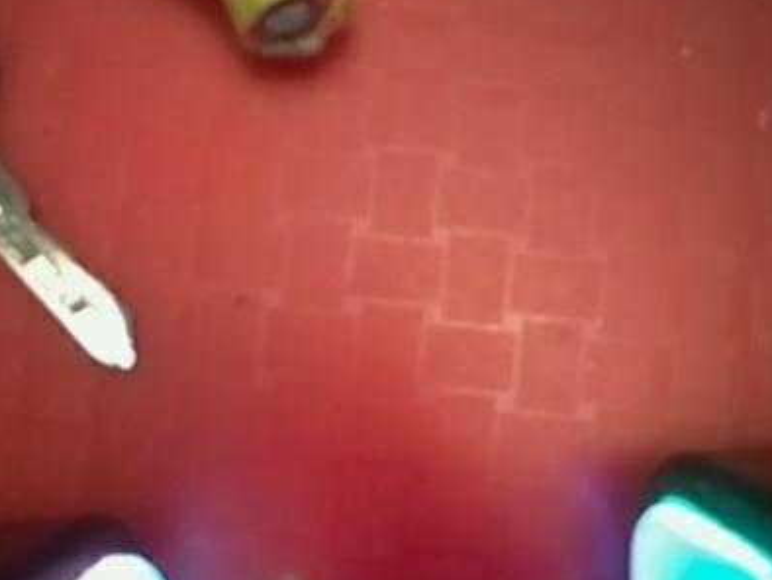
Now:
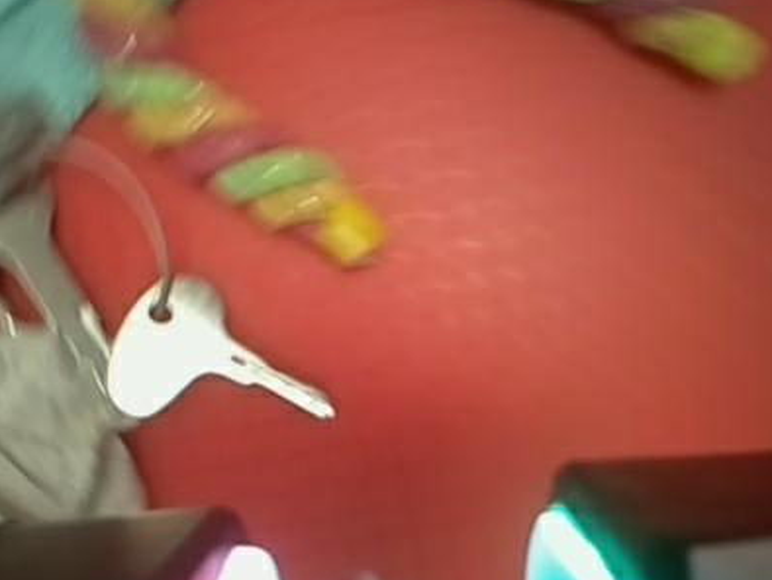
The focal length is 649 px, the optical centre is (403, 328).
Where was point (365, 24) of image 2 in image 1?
out of view
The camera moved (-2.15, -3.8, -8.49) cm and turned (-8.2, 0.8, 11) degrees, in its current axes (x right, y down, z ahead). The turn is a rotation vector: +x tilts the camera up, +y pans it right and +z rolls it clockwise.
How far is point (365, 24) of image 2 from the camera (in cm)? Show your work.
Match in image 1: out of view, so can't triangulate
Estimated depth ≈ 15.0 cm
